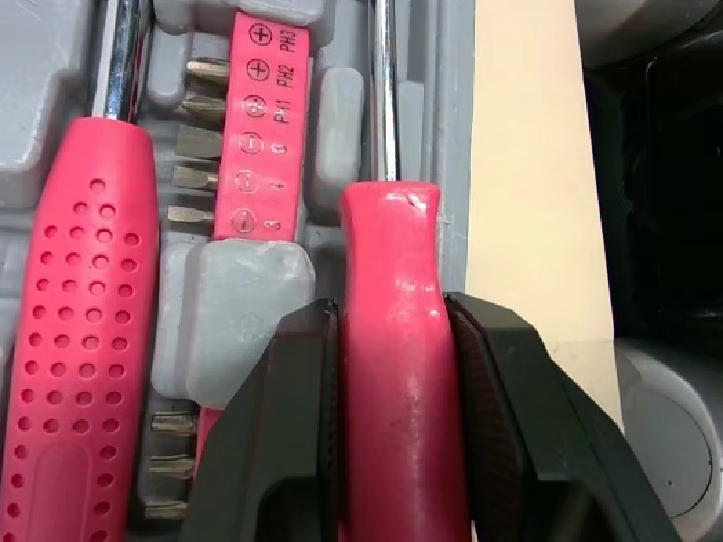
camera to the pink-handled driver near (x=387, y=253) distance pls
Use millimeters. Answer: 91 millimeters
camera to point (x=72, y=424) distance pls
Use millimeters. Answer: 90 millimeters
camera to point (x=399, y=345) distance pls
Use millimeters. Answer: 82 millimeters
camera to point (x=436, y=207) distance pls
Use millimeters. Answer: 98 millimeters
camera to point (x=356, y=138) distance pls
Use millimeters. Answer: 111 millimeters
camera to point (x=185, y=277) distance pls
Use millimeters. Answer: 97 millimeters
